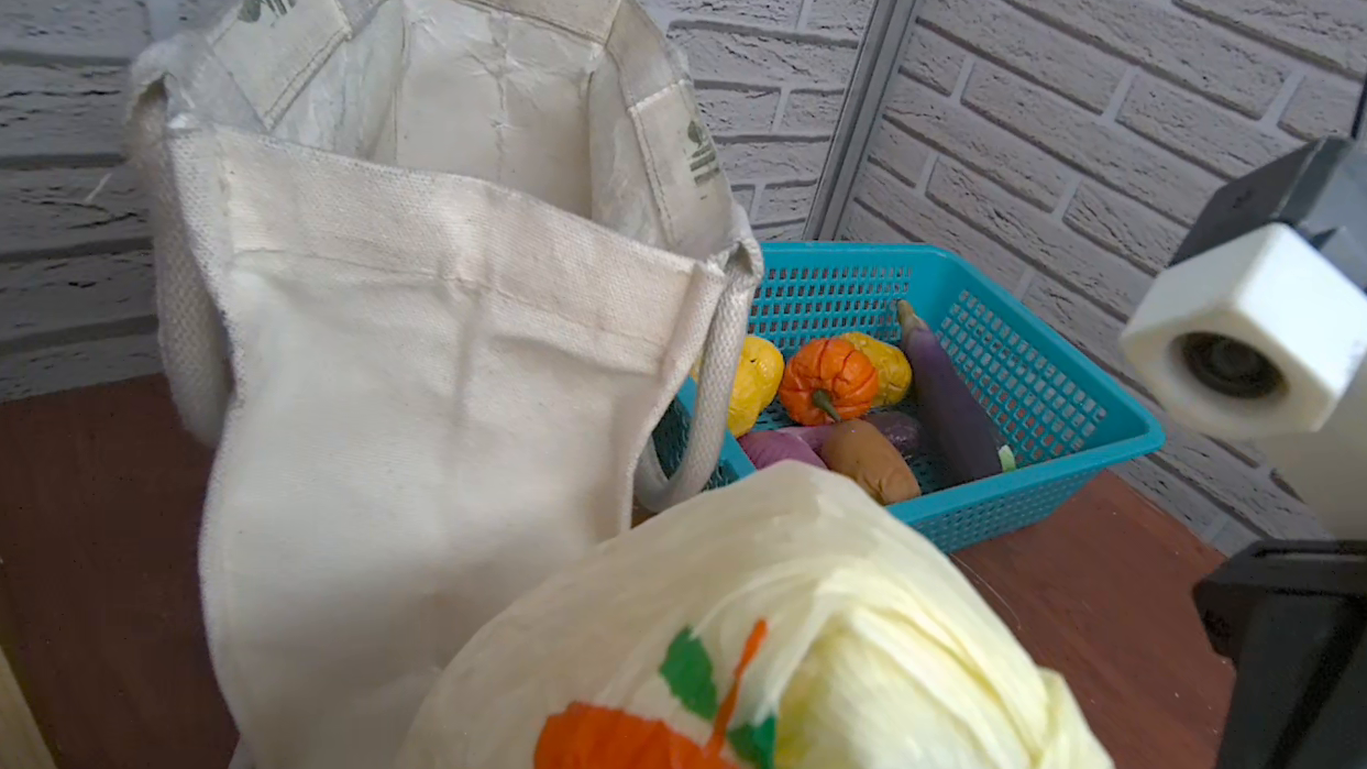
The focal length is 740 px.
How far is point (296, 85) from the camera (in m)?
0.265
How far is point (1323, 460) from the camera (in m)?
0.161
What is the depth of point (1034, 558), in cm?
56.2
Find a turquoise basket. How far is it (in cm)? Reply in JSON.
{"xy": [1069, 418], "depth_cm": 59.4}
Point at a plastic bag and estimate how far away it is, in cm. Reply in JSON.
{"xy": [761, 651], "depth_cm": 9.2}
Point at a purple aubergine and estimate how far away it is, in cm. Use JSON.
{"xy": [952, 413], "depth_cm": 58.3}
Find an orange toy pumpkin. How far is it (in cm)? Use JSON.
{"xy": [827, 385], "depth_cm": 55.4}
